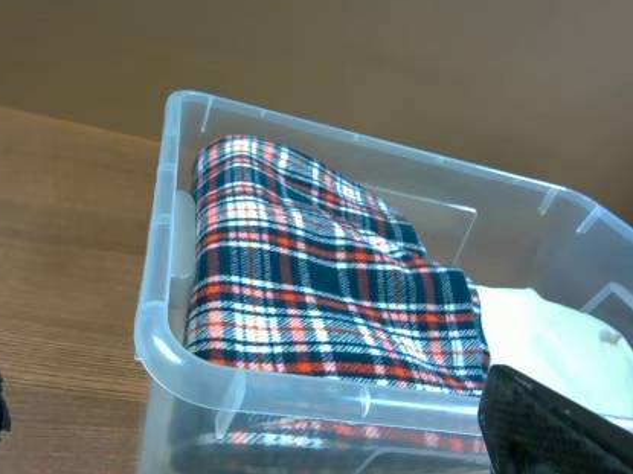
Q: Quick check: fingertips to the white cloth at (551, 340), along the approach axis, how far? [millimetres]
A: Still 203 mm.
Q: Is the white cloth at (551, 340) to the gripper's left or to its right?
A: Hmm, right.
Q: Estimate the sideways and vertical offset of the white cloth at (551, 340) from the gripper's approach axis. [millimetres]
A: Move the gripper 216 mm to the right and 161 mm down.
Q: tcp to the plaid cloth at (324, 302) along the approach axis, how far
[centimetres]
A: Close to 13.1 cm.
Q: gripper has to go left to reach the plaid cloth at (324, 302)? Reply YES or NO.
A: NO
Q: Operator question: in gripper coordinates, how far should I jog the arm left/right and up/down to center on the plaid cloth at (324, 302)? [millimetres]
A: In gripper coordinates, pointing the fingers straight at the plaid cloth at (324, 302) calls for a shift of 39 mm to the right and 75 mm down.
